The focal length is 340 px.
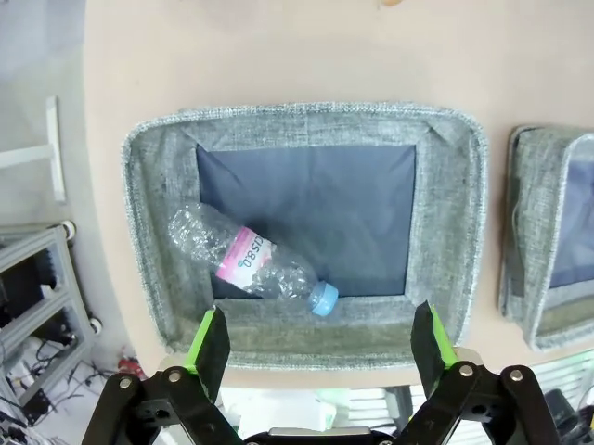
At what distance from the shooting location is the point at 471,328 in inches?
13.93

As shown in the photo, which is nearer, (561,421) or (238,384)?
(238,384)

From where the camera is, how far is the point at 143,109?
305 millimetres

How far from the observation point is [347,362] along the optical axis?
0.284 metres

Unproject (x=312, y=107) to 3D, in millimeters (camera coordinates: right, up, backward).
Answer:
(7, 81, -218)

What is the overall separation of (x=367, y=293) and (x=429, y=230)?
0.092 metres

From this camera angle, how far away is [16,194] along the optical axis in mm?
1298

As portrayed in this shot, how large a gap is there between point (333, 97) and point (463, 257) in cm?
18.4

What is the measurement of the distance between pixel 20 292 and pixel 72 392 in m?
1.106

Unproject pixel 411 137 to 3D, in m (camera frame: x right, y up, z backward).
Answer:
(0.100, 0.082, -0.288)

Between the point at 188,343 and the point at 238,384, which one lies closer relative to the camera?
the point at 188,343

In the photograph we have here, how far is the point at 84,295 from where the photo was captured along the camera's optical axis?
141.0 cm

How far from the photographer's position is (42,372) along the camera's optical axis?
1.018m

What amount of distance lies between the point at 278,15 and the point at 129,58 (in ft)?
0.532

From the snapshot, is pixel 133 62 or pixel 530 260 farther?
pixel 133 62

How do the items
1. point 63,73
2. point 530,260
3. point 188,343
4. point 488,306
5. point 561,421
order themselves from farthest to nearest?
point 63,73, point 561,421, point 488,306, point 188,343, point 530,260

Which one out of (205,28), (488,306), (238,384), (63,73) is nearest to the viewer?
(205,28)

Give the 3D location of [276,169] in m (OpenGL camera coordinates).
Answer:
(-0.024, 0.054, -0.310)

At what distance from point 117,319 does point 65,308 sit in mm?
274

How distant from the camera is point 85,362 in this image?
1.546m

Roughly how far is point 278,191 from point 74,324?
149.4 centimetres

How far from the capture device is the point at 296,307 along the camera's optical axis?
35.1 cm

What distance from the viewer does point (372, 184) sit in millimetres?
309
